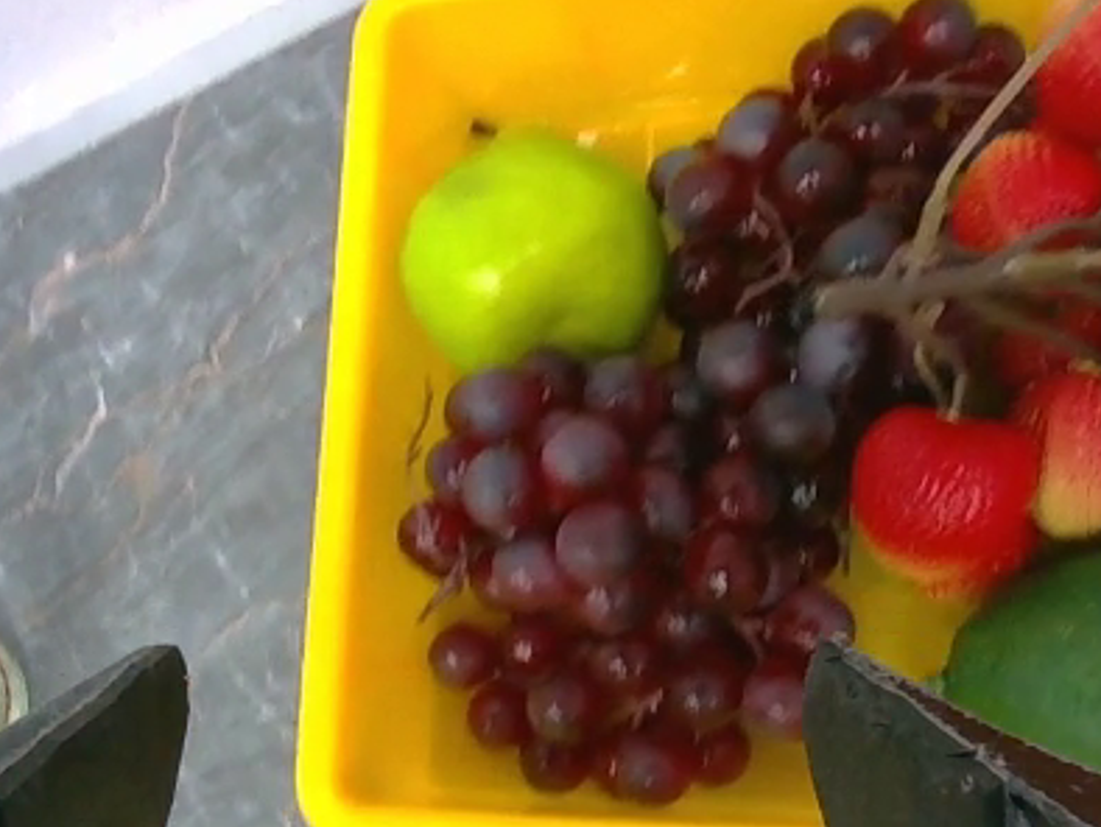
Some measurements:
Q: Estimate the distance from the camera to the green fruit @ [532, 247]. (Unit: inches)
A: 11.2
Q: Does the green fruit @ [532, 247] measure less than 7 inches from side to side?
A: Yes
